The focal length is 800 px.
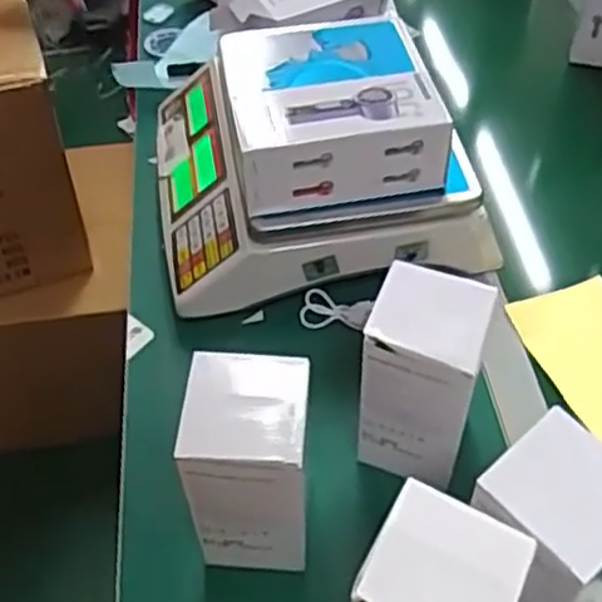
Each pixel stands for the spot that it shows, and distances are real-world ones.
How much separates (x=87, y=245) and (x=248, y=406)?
30.31 inches

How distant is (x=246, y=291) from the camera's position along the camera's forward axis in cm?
67.9

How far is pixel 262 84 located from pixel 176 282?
21.3 cm

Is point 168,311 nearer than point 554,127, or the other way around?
point 168,311

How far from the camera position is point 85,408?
131.0 cm

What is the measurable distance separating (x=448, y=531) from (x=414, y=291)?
0.499 feet

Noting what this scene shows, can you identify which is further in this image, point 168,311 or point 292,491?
point 168,311

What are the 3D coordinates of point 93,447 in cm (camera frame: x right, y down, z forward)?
(-34.2, 23.6, 135.3)

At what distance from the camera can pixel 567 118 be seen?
3.433ft

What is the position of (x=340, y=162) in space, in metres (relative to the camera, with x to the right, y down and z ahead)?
(0.030, -0.106, 0.600)

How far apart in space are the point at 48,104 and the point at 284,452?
66.2cm

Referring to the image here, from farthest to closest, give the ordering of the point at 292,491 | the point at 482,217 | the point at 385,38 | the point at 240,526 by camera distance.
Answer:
the point at 385,38 → the point at 482,217 → the point at 240,526 → the point at 292,491

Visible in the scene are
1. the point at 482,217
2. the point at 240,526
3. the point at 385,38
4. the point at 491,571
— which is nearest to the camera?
the point at 491,571

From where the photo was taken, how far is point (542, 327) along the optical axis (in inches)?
28.02

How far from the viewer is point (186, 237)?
704 millimetres

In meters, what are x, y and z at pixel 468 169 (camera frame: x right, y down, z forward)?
(0.134, -0.105, 0.632)

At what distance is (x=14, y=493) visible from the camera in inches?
53.84

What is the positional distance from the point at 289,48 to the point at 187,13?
27.3cm

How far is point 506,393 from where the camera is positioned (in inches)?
27.35

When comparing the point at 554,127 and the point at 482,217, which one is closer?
the point at 482,217

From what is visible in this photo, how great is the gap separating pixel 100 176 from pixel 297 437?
1.127 metres

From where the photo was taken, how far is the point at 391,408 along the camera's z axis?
55.6 cm

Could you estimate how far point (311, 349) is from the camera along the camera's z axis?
70.7 cm
